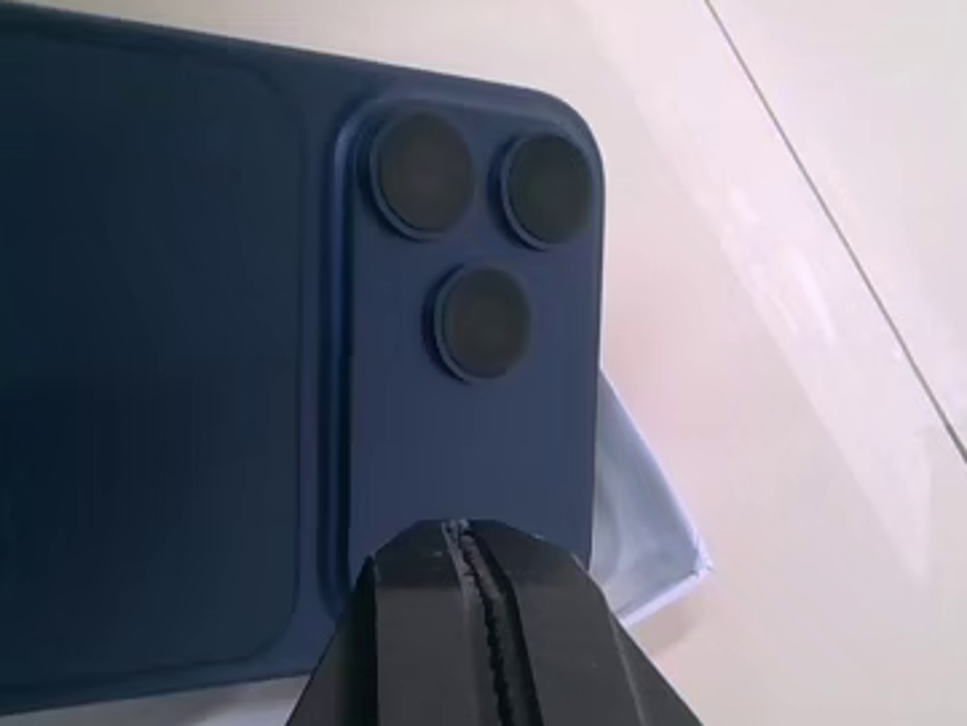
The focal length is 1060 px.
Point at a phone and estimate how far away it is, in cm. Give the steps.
Position in the image: (191, 317)
Edges: (61, 14), (61, 703)
Span in pixels = 703 - 14 = 689 px
Physical span ≈ 7.3 cm
Distance from the camera = focal length · physical span / span in pixels = 1060 · 7.3 / 689 = 11.2 cm
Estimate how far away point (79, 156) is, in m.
0.11
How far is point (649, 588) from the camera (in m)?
0.19
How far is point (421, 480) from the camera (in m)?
0.13
